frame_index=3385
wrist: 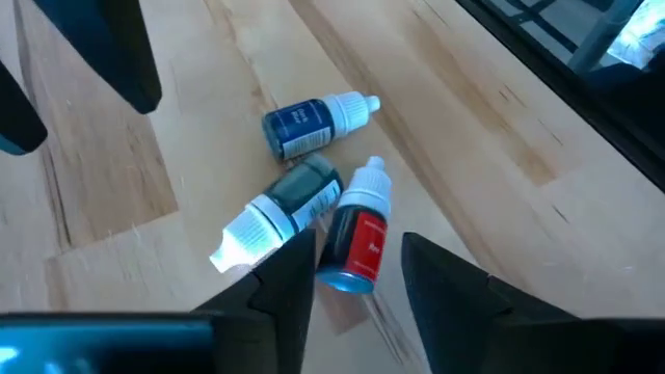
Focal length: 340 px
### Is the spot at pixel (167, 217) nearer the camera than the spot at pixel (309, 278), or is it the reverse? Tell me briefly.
Should be the spot at pixel (309, 278).

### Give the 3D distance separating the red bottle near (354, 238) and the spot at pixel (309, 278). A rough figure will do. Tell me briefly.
They're about 23 mm apart.

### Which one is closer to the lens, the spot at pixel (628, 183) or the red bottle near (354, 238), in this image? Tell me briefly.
The red bottle near (354, 238) is closest.

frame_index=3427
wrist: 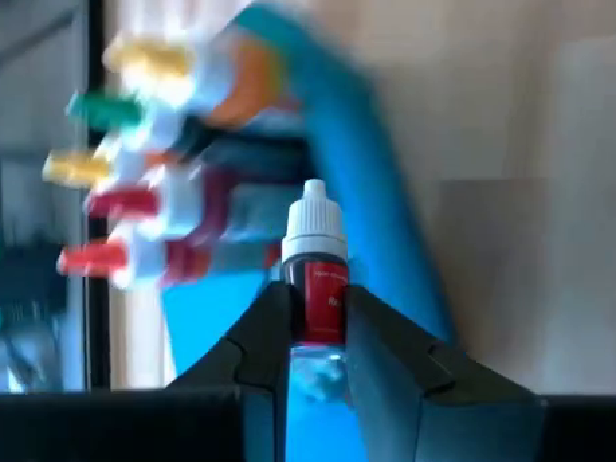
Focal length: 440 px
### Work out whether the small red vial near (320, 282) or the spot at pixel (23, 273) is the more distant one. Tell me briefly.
The spot at pixel (23, 273), it's more distant.

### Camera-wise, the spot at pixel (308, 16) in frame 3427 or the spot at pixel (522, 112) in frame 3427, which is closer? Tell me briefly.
Pretty sure it's the spot at pixel (522, 112) in frame 3427.

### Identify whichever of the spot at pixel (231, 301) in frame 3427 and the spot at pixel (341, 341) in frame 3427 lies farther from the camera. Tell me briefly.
The spot at pixel (231, 301) in frame 3427 is deeper.

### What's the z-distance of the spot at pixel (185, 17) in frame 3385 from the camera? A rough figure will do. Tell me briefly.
The depth is 182 mm.

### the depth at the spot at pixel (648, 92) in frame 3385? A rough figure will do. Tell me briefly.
The depth is 176 mm.

